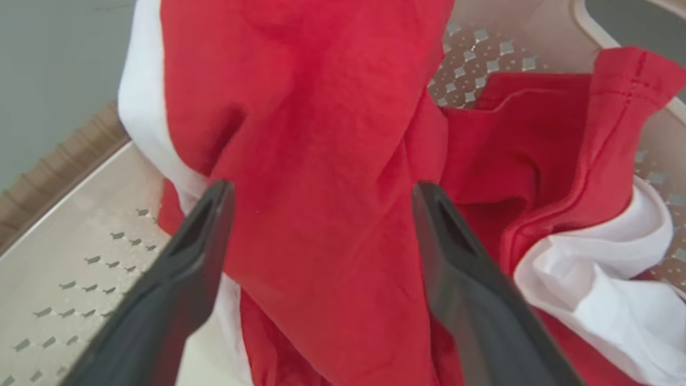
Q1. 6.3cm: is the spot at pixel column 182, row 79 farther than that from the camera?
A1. yes

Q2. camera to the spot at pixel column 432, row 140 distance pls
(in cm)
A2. roughly 17.0cm

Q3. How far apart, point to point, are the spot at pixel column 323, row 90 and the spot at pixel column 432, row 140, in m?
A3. roughly 0.048m

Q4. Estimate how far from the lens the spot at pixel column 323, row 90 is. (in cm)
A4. roughly 14.8cm

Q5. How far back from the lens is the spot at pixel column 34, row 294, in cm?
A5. roughly 14.6cm

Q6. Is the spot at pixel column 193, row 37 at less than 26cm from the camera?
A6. yes

